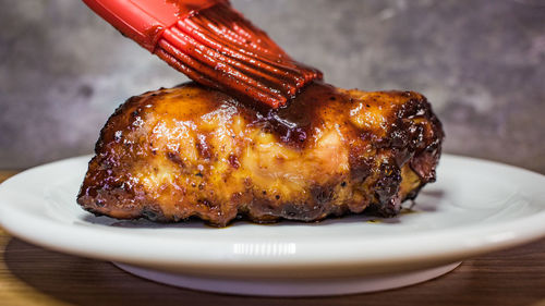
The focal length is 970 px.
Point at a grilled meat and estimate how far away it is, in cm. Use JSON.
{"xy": [261, 157], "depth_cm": 37.1}
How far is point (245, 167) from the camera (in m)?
0.372
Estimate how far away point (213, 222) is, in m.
0.375
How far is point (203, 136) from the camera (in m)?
0.372
